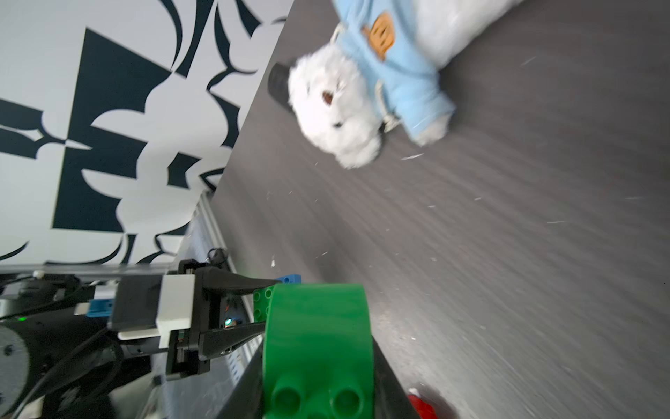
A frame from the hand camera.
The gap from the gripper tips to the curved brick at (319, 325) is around 1.2 inches.
